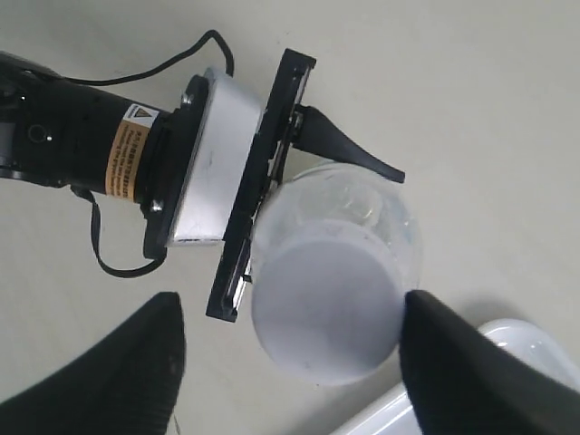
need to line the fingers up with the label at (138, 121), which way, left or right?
left
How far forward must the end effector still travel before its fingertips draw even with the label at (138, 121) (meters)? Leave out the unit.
0.140
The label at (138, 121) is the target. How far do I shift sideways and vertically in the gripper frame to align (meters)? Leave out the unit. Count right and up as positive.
[-0.081, 0.028]
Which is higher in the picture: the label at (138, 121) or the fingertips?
the label at (138, 121)
